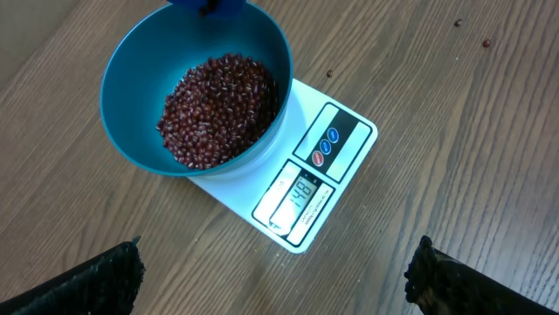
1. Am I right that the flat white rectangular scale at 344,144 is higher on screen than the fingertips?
Yes.
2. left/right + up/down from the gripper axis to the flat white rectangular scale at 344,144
It's 2.5 in right and 1.6 in down.
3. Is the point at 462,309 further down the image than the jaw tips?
Yes.
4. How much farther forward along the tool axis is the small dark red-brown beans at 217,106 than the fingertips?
7.6 in more.
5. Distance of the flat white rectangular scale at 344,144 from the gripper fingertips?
Close to 8.1 in.
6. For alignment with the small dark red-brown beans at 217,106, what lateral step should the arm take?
2.3 in left.
